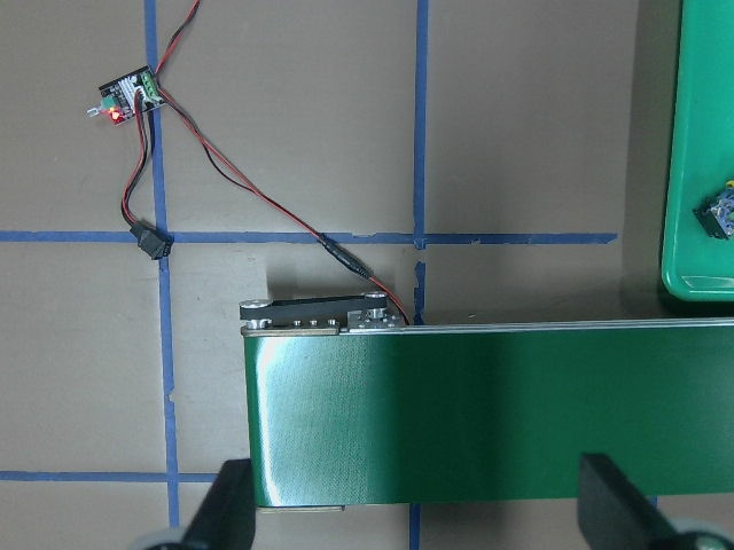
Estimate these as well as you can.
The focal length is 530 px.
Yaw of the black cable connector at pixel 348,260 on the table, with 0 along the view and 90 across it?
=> 53 degrees
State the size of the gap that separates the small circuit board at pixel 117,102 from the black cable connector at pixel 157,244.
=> 87 mm
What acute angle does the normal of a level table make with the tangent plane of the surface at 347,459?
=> 88 degrees
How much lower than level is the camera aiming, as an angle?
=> 82 degrees
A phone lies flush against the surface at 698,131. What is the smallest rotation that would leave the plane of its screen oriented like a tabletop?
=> 2 degrees
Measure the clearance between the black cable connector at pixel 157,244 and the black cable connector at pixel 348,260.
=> 134 mm
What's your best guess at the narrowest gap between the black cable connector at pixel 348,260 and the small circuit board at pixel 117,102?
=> 182 mm
